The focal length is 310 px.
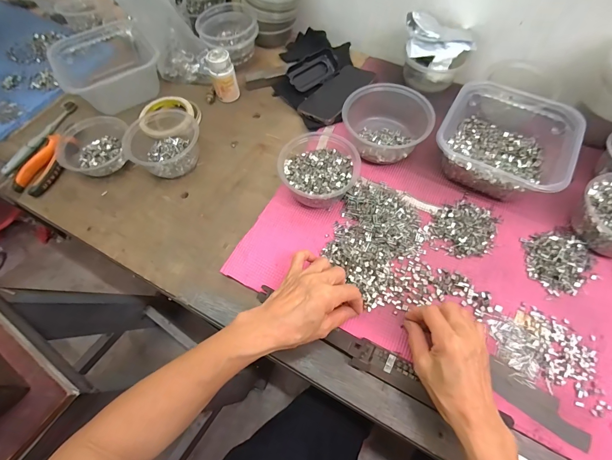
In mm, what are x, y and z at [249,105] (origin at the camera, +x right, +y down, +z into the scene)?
(-109, -237, 600)

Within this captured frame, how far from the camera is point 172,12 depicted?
1.841 feet

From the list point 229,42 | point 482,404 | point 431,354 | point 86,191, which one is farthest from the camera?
point 229,42

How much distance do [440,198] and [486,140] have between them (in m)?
0.14

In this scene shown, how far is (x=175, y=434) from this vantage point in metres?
0.33

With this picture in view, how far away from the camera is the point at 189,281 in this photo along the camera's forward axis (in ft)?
1.45

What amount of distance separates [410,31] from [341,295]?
49.2 centimetres

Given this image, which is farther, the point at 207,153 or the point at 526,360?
the point at 207,153

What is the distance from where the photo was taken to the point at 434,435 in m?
0.35

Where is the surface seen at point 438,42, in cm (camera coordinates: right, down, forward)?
(23.3, -32.9, 55.1)

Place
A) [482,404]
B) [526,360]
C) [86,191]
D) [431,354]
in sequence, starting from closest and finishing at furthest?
[482,404] → [431,354] → [526,360] → [86,191]

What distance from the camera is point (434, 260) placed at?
432mm

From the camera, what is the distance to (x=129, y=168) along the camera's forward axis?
0.53 m

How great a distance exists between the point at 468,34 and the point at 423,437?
0.62 meters

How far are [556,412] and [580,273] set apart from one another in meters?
0.18

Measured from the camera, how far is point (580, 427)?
13.19 inches

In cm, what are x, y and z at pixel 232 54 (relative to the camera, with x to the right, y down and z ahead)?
(-14.5, -34.7, 62.1)

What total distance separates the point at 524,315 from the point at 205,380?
1.264 feet

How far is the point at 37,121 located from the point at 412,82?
70.3cm

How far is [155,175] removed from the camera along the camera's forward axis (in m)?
0.52

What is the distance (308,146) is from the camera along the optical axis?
54.4 cm

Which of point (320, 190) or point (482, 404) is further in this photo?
point (320, 190)

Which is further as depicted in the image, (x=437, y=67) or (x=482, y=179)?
(x=437, y=67)
